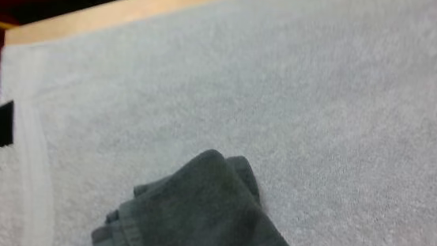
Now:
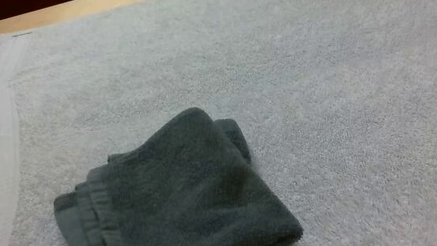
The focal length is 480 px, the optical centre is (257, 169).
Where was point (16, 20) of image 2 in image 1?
[32, 29]
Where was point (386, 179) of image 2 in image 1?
[375, 219]
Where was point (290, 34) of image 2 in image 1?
[293, 64]
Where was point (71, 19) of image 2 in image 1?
[86, 33]
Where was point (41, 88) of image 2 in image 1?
[64, 109]
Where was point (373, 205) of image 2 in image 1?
[363, 242]
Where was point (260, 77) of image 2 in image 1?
[266, 109]
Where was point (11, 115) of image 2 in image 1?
[38, 136]
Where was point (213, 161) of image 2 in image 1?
[229, 204]
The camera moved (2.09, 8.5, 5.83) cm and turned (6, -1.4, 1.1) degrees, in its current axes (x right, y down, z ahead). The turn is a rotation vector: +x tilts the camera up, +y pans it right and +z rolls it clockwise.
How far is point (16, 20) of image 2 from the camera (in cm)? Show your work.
Same point in image 1: (32, 29)
Lens distortion: small
With the camera's turn undone = (32, 29) rotated by (-6, 1.4, -1.1) degrees = (49, 87)
Parallax in y = 87 - 20 = 67 px
Pixels from centre = 87 - 169 = -82 px
Depth = (focal length * move down - pixels from centre * move ahead) / parallax = (480 * 8.5 - (-82) * 5.83) / 67 = (4080 - (-478.06)) / 67 = 4558.06 / 67 = 68.0 cm
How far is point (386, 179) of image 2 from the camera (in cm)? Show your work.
Same point in image 1: (375, 219)
Lens distortion: small
With the camera's turn undone = (375, 219) rotated by (-6, 1.4, -1.1) degrees = (391, 269)
Parallax in y = 269 - 179 = 90 px
Pixels from centre = 269 - 169 = 100 px
Depth = (focal length * move down - pixels from centre * move ahead) / parallax = (480 * 8.5 - 100 * 5.83) / 90 = (4080 - 583) / 90 = 3497 / 90 = 38.9 cm
